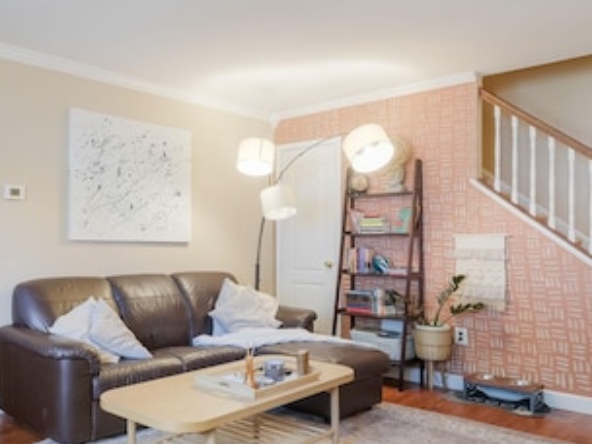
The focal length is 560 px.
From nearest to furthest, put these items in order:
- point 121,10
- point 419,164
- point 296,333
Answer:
point 121,10
point 296,333
point 419,164

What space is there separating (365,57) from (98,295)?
2526mm

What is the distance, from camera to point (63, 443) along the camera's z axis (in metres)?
2.75

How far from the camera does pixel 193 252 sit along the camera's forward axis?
16.2 feet

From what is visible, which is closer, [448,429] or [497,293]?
[448,429]

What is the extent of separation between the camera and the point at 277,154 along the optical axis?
574 cm

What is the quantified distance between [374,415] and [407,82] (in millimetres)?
2702

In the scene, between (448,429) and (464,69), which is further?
(464,69)

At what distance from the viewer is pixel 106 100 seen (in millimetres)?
4179

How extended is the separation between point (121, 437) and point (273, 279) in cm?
291

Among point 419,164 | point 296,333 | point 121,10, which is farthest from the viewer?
point 419,164

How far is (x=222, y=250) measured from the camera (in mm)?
5258

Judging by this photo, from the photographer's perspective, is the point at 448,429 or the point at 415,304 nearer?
the point at 448,429

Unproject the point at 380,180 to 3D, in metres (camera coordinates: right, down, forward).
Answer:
(0.68, -0.35, 5.14)

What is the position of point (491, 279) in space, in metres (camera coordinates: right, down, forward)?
(1.42, 0.45, 4.65)

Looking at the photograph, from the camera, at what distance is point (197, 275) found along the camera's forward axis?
4.52m

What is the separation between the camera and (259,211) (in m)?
5.70

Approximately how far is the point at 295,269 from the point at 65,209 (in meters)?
2.43

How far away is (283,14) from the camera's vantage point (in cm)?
337

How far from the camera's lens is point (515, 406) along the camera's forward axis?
4.25 m

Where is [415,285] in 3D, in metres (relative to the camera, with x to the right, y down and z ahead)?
(0.95, 0.55, 4.99)

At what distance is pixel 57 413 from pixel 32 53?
243cm

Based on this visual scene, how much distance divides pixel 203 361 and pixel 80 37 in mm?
2230
